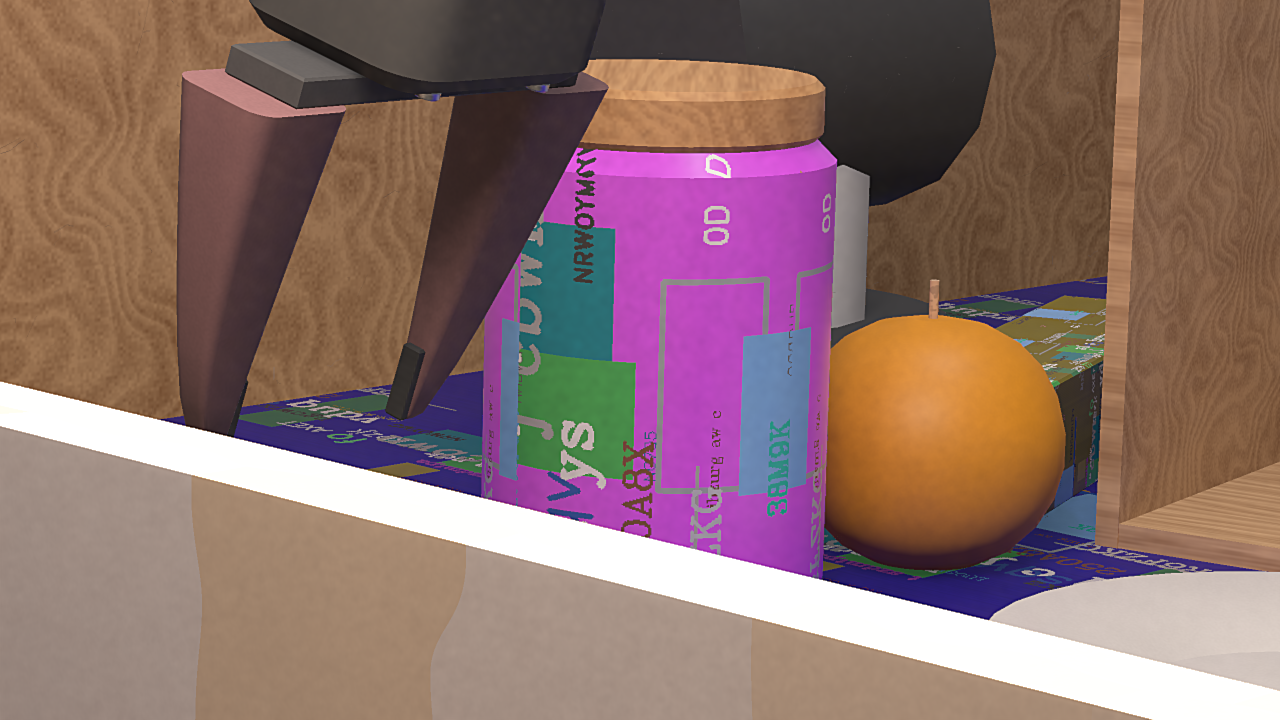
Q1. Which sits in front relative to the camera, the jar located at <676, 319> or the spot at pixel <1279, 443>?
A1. the jar located at <676, 319>

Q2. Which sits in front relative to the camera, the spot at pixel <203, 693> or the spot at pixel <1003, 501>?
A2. the spot at pixel <203, 693>

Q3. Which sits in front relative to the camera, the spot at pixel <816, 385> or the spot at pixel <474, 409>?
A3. the spot at pixel <816, 385>

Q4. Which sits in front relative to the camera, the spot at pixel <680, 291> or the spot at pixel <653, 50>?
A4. the spot at pixel <680, 291>

